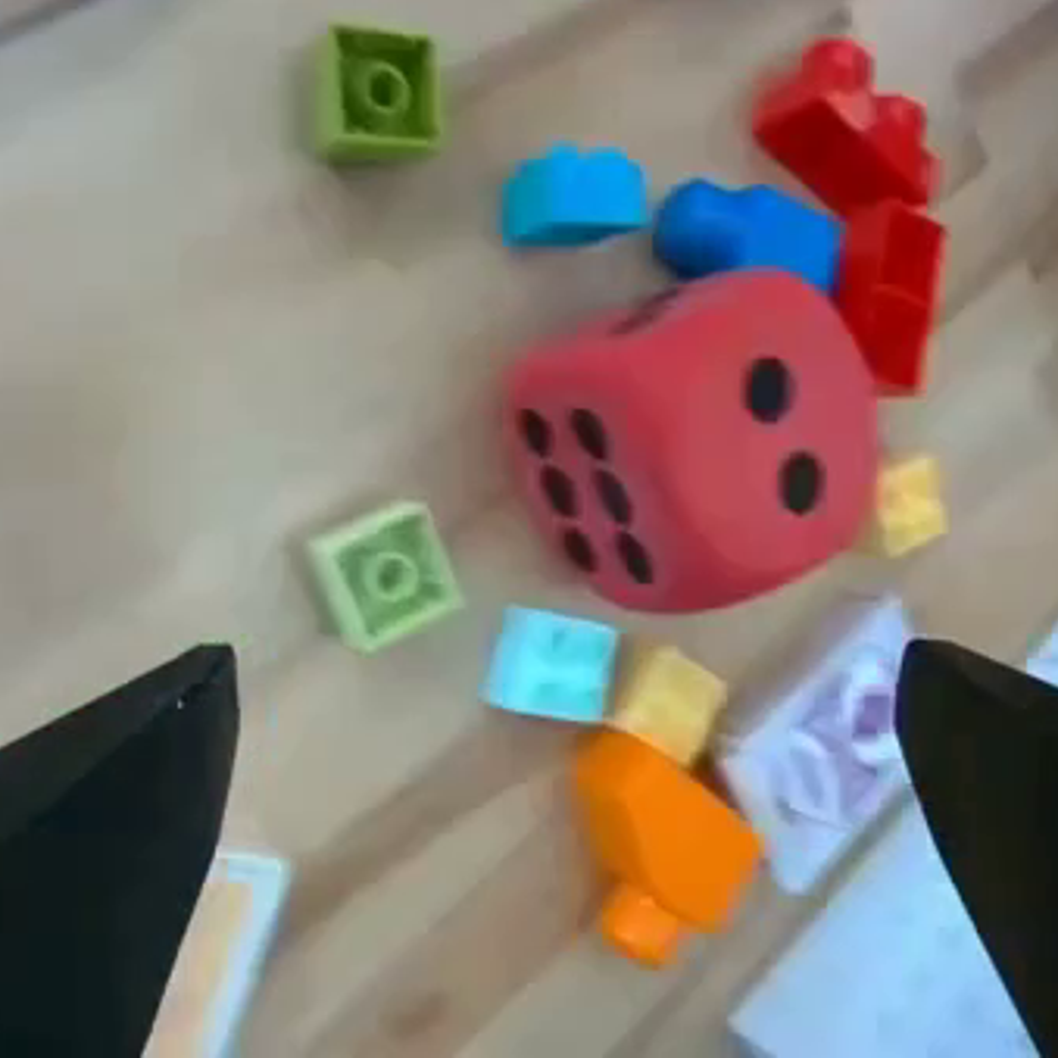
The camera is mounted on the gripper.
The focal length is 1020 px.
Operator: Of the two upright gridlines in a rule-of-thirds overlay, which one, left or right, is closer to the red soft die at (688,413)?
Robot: right
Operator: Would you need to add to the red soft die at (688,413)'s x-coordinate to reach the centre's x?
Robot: no
